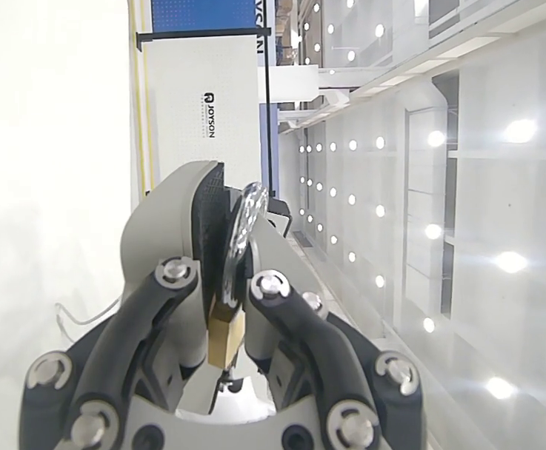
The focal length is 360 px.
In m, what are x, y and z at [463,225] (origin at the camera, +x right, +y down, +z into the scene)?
(2.501, -0.002, 4.934)

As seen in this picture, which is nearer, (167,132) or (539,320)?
(167,132)

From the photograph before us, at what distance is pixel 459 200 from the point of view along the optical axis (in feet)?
16.18

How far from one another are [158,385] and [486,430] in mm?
6060

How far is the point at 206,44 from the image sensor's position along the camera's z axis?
8.949 feet

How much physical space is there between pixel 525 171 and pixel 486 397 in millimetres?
2850

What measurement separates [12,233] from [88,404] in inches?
11.52

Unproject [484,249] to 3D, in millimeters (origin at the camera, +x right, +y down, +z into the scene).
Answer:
(2618, 302, 4668)

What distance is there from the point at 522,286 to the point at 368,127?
138.62 inches

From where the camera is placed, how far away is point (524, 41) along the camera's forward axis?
392.5 cm

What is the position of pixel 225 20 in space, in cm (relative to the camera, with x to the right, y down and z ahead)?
(-37.2, -164.8, 269.6)

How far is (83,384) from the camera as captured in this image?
6.6 centimetres

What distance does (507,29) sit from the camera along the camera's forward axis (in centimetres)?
392.2

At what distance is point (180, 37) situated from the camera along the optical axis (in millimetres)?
2697

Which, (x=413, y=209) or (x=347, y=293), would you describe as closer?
(x=413, y=209)

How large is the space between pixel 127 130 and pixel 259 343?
0.59 metres

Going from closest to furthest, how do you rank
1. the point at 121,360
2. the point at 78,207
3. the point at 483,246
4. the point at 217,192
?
the point at 121,360 < the point at 217,192 < the point at 78,207 < the point at 483,246

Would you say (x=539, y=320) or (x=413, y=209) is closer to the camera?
(x=539, y=320)

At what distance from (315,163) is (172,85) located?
5259mm

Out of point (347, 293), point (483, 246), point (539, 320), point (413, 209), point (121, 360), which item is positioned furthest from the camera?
point (347, 293)

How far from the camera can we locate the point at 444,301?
540.7 centimetres

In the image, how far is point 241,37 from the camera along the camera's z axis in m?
2.74

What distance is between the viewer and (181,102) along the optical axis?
2825 millimetres
